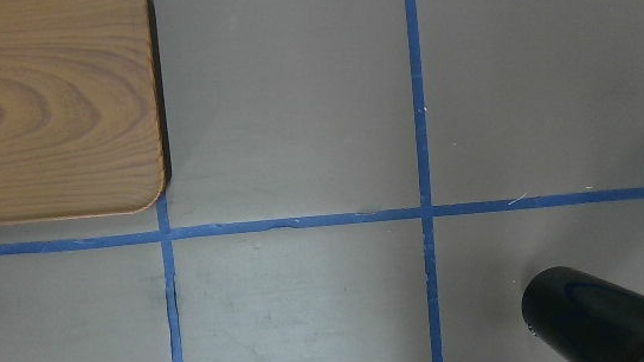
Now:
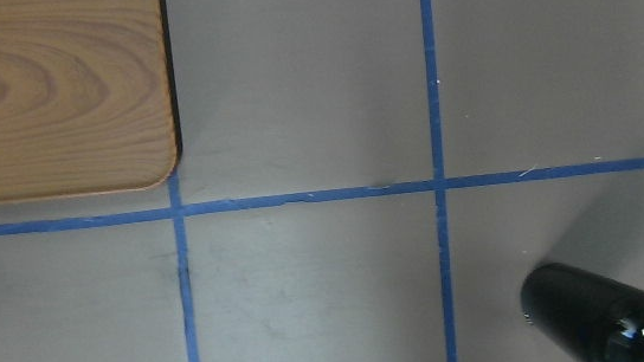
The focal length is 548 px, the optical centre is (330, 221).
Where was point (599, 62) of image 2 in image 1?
[591, 89]
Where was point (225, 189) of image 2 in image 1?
[213, 214]
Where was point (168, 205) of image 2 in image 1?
[157, 228]
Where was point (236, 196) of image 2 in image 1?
[223, 221]
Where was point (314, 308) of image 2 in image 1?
[300, 334]
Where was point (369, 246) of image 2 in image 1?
[356, 273]
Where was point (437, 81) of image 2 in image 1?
[424, 108]
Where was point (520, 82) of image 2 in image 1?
[509, 109]
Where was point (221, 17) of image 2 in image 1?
[211, 44]
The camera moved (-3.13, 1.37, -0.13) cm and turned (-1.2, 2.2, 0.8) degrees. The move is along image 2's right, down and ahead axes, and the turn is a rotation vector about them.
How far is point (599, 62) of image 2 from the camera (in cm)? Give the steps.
In image 1: (591, 89)
Lens distortion: small
With the camera's turn undone = (591, 89) rotated by (1.2, -2.2, -0.8) degrees = (565, 76)
Parallax in x = 565 - 599 = -34 px
Pixels from centre = 565 - 330 = 235 px
Depth = (focal length × move right - pixels from centre × move ahead) / parallax = (548 × (-3.13) - 235 × (-0.13)) / (-34) = (-1715.24 - (-30.55)) / (-34) = -1684.69 / (-34) = 49.5 cm
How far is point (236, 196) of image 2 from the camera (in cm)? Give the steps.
In image 1: (223, 221)
Lens distortion: small
With the camera's turn undone = (223, 221) rotated by (1.2, -2.2, -0.8) degrees = (201, 211)
Parallax in x = 201 - 236 = -35 px
Pixels from centre = 201 - 330 = -129 px
Depth = (focal length × move right - pixels from centre × move ahead) / parallax = (548 × (-3.13) - (-129) × (-0.13)) / (-35) = (-1715.24 - 16.77) / (-35) = -1732.01 / (-35) = 49.5 cm
